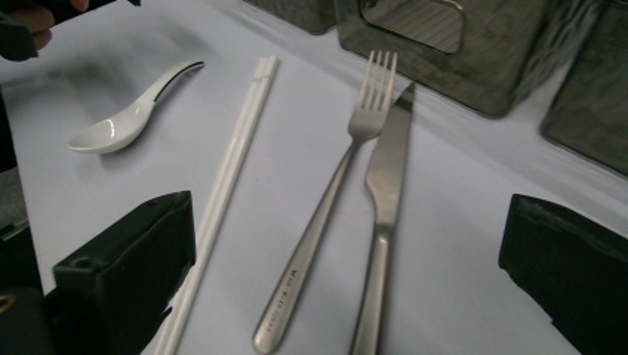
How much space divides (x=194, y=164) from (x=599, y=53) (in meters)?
0.225

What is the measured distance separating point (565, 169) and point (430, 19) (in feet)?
0.517

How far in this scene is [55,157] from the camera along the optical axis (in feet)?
0.827

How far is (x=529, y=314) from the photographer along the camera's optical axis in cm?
13.2

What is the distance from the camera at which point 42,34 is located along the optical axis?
261mm

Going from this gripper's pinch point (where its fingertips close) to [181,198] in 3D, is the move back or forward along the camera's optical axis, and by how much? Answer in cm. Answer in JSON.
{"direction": "back", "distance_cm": 3.1}

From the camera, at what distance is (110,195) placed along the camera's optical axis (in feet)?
0.711

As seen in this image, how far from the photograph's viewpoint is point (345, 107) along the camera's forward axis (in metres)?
0.228

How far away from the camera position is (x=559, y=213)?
0.073 m

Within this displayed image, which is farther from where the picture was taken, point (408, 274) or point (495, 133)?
point (495, 133)

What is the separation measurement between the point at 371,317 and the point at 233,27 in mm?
309

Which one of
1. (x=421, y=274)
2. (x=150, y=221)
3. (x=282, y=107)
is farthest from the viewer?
(x=282, y=107)

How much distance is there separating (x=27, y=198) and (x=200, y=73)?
0.533 ft

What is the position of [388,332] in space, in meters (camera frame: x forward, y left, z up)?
(0.137, -0.033, -0.066)

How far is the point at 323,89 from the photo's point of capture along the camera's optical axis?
24.4 centimetres

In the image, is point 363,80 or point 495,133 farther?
point 363,80

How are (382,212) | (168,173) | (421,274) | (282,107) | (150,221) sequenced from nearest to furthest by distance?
(150,221) < (421,274) < (382,212) < (168,173) < (282,107)

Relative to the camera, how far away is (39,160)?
25.4 cm

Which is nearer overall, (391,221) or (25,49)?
(391,221)

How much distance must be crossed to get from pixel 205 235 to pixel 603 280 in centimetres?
16.9

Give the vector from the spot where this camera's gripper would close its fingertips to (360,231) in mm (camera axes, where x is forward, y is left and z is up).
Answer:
(55, -16, -19)

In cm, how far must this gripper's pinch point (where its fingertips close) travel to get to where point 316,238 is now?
6.0

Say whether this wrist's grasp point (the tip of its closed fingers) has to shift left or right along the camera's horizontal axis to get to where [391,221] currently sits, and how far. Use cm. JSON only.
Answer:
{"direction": "right", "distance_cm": 3.2}

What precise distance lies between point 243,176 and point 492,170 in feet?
0.479

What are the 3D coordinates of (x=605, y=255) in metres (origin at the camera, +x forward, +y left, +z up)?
(0.062, -0.057, -0.015)

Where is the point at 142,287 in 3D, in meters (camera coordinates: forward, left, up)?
(0.065, 0.034, -0.022)

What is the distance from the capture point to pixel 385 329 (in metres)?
0.138
